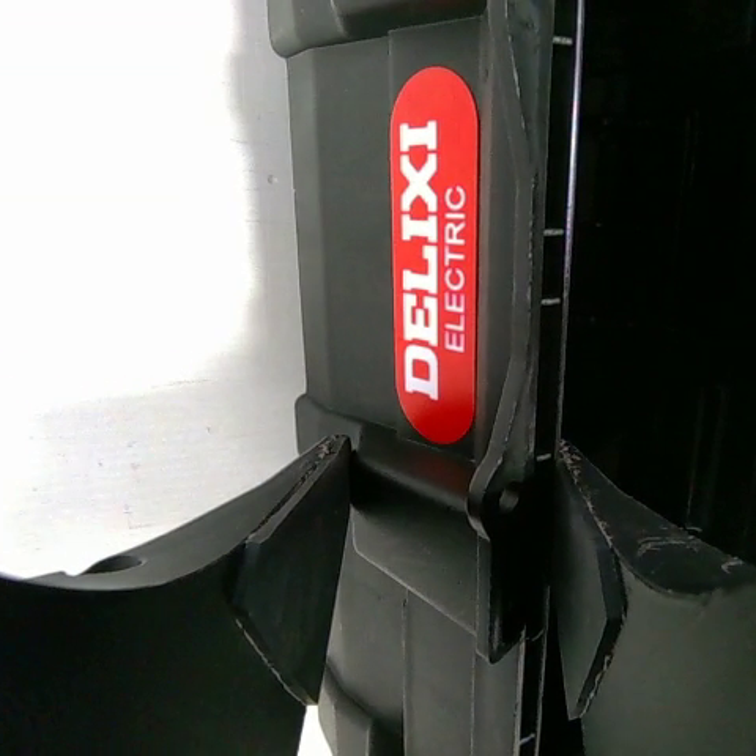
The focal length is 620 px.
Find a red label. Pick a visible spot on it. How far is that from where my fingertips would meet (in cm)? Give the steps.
Where the fingertips would meet: pixel (447, 453), depth ~ 14.9 cm
Red label: pixel (435, 118), depth ~ 12.3 cm
Ahead = object depth - fingertip depth = 12.3 - 14.9 = -2.6 cm
Right of the fingertips ~ -0.2 cm
Down from the fingertips ~ -7.0 cm
Total distance = sqrt(ahead**2 + right**2 + down**2) = sqrt((-2.6)**2 + (-0.2)**2 + (-7.0)**2) = 7.5 cm
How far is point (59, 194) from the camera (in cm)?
20.4
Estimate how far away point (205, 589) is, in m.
0.057
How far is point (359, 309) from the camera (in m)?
0.154
